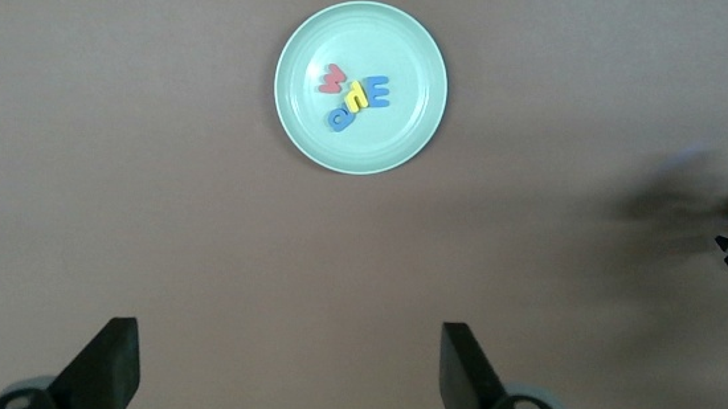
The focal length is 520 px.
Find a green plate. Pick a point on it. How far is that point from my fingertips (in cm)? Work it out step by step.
Where the fingertips would meet: pixel (290, 347), depth ≈ 16.4 cm
Green plate: pixel (362, 52), depth ≈ 60.8 cm
Forward = object depth − fingertip depth = 60.8 − 16.4 = 44.4 cm
Right of the fingertips ≈ 5.6 cm
Down from the fingertips ≈ -18.2 cm
Total distance = √(forward² + right² + down²) = √(44.4² + 5.6² + (-18.2)²) = 48.3 cm
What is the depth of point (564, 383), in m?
0.67
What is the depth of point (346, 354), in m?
0.67
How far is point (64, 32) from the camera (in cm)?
61.6
